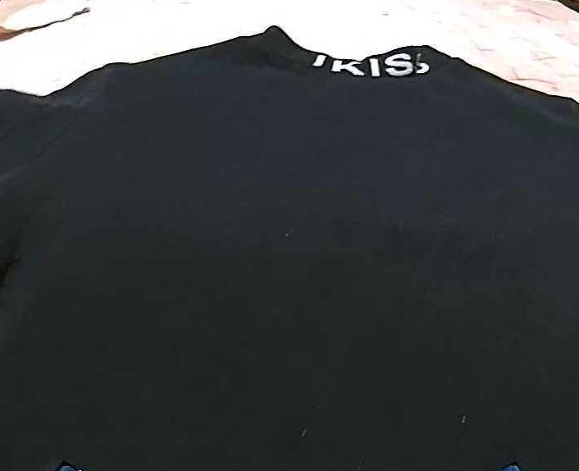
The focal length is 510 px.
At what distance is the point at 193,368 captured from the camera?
0.530ft

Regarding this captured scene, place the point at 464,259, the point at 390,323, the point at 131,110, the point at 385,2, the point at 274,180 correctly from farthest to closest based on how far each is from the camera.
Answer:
the point at 385,2, the point at 131,110, the point at 274,180, the point at 464,259, the point at 390,323

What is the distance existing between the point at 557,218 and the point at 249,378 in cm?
18.8

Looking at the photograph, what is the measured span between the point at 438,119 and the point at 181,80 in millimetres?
163

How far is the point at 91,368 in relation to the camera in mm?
158

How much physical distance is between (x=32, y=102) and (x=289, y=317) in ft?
0.75

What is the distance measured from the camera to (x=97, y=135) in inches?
10.10

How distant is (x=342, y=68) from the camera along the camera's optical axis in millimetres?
354

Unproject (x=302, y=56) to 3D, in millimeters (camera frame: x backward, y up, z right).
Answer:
(-359, 134, 9)

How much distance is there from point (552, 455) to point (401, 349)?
6.8cm

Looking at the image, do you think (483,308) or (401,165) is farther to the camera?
(401,165)

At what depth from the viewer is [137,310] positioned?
177 mm

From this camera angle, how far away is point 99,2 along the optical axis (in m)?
0.56

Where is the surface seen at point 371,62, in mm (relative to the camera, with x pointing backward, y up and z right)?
(-358, 130, 59)

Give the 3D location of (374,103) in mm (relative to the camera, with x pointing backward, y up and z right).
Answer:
(-315, 86, 54)

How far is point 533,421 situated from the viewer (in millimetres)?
155

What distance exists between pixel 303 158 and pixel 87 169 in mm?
109

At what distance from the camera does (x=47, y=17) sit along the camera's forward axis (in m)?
0.51

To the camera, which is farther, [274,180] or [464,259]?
[274,180]

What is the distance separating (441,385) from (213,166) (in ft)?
0.48

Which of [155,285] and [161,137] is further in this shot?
[161,137]

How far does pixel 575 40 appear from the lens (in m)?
0.60

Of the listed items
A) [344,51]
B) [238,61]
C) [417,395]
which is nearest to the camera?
[417,395]
